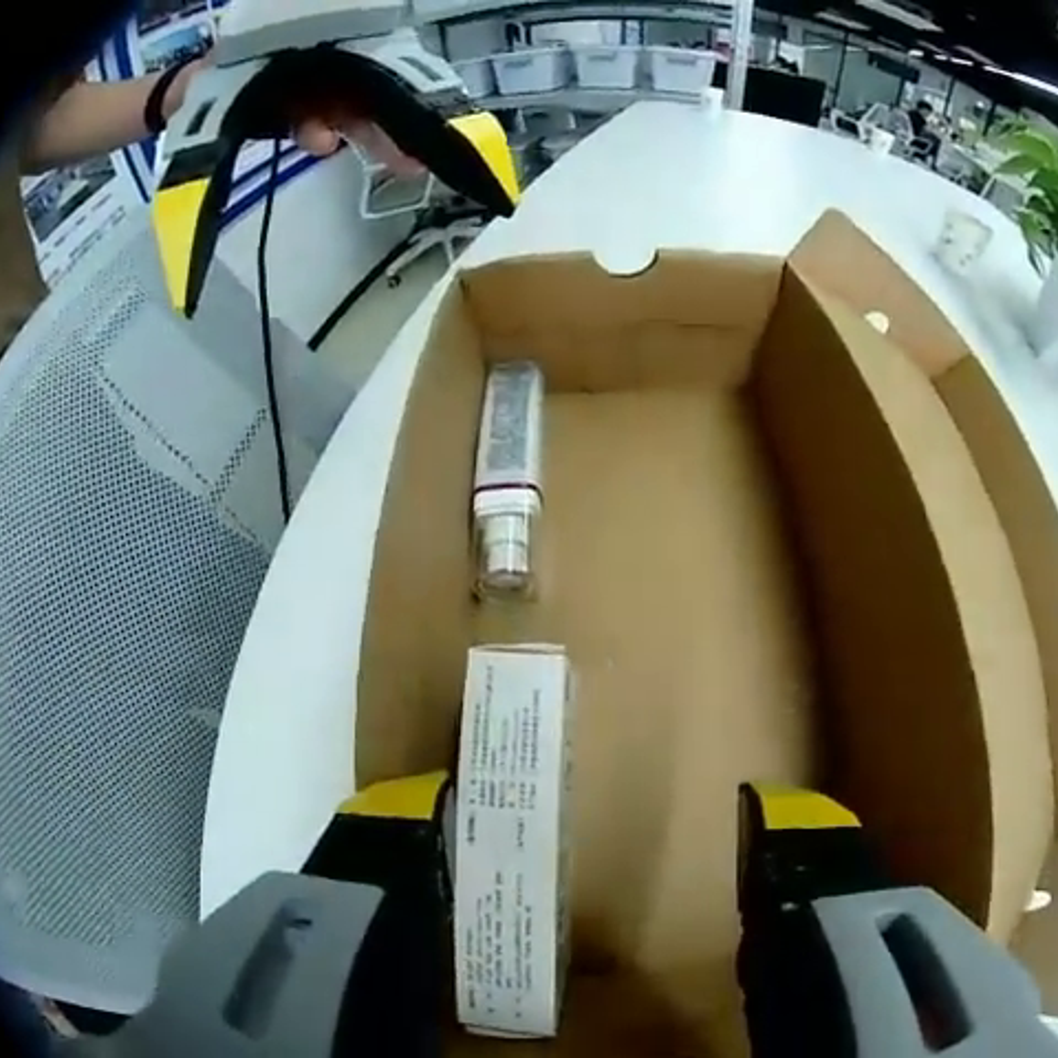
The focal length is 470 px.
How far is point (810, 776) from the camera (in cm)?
16.0
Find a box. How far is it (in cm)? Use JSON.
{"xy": [810, 583], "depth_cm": 18.9}
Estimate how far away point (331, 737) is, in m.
0.171
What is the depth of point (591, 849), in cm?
15.1
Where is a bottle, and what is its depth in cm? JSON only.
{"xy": [508, 497], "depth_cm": 18.5}
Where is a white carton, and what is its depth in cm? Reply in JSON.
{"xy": [512, 772], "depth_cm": 10.8}
